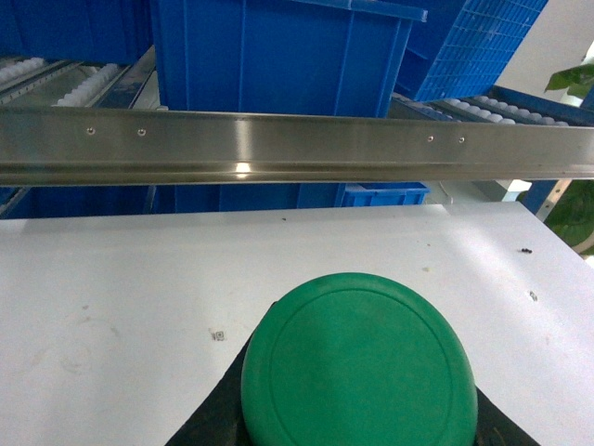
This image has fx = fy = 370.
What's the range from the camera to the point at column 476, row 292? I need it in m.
0.545 m, roughly.

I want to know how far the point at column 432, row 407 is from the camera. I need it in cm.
The camera is 6.1 cm from the point at column 432, row 407.

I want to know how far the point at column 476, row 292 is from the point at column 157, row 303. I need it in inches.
Looks like 17.3 in.

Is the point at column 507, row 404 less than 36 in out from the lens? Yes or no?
yes

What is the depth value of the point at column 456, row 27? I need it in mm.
Its depth is about 705 mm.

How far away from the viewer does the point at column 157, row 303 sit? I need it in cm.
It's roughly 44.2 cm from the lens.

